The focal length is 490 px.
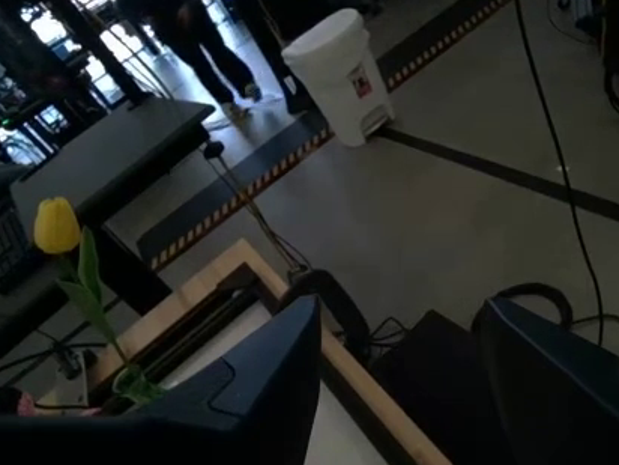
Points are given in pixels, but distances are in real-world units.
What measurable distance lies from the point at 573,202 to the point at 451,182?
1.848ft

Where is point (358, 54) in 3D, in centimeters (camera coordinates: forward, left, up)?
(242.6, -24.6, 87.5)

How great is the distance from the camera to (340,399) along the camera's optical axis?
0.534 m

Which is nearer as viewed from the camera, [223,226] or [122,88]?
[122,88]

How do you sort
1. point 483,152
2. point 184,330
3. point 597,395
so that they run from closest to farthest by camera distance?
point 597,395 < point 184,330 < point 483,152

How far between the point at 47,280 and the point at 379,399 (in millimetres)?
794

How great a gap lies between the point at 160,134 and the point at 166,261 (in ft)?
5.860

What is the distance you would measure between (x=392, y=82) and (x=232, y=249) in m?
2.499

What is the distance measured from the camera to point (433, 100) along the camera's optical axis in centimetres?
264.5

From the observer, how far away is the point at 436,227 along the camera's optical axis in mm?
1895

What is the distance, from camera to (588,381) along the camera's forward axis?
65mm

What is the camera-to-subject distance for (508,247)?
5.377 ft

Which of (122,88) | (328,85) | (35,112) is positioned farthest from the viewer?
(35,112)

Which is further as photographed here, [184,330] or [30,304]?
[30,304]

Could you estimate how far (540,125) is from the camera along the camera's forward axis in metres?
2.038

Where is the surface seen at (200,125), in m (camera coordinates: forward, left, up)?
(1.083, 0.228, 0.228)

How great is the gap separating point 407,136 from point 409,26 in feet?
5.057

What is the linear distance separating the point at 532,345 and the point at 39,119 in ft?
13.815

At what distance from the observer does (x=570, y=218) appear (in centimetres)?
159.3

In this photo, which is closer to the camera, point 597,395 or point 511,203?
point 597,395

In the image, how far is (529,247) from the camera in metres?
1.593

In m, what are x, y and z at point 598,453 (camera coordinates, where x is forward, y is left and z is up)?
(0.061, -0.038, -0.029)

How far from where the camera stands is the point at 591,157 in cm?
175.3
